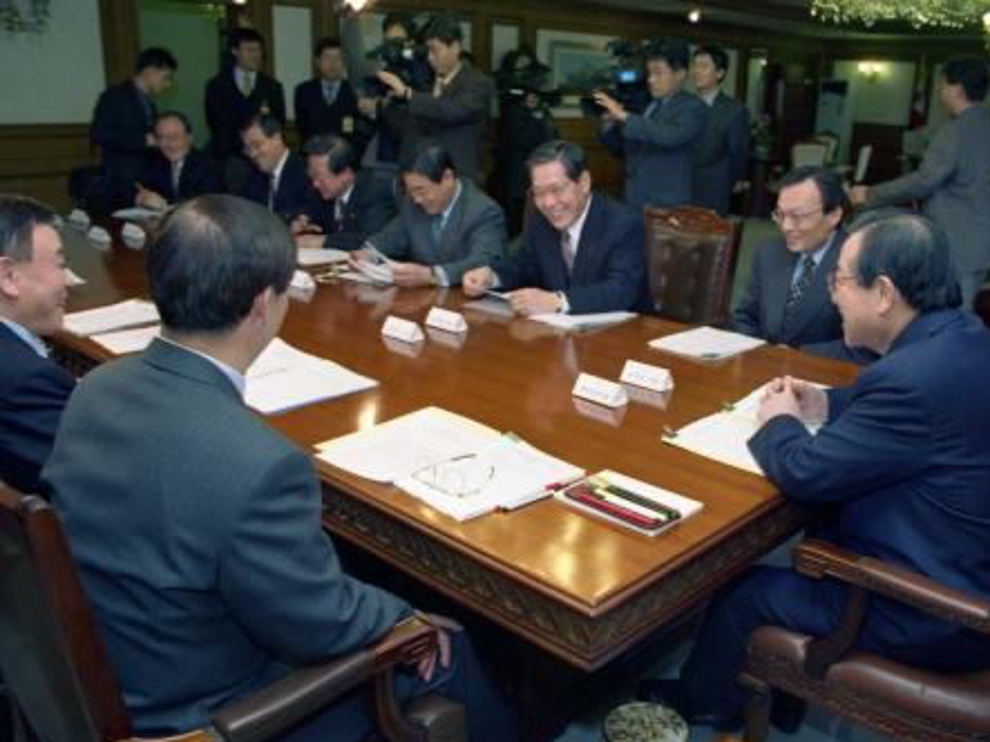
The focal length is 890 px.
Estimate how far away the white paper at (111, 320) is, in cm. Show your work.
Edge pixels: (63, 326), (156, 308)
Actual size ≈ 26.0 cm
Size in pixels = √((156 - 63)² + (326 - 308)²) = 95 px
Distance = focal length · actual size / size in pixels = 890 · 26.0 / 95 = 243.6 cm
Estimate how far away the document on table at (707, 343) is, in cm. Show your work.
Edge pixels: (647, 343), (766, 343)
Actual size ≈ 32.0 cm
Size in pixels = 766 - 647 = 119 px
Distance = focal length · actual size / size in pixels = 890 · 32.0 / 119 = 239.3 cm
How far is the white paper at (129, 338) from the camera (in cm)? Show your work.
Edge pixels: (91, 340), (160, 328)
Actual size ≈ 17.6 cm
Size in pixels = √((160 - 91)² + (340 - 328)²) = 70 px
Distance = focal length · actual size / size in pixels = 890 · 17.6 / 70 = 223.8 cm
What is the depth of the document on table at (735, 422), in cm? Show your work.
Edge pixels: (693, 453), (827, 387)
Actual size ≈ 29.4 cm
Size in pixels = √((827 - 693)² + (453 - 387)²) = 149 px
Distance = focal length · actual size / size in pixels = 890 · 29.4 / 149 = 175.6 cm
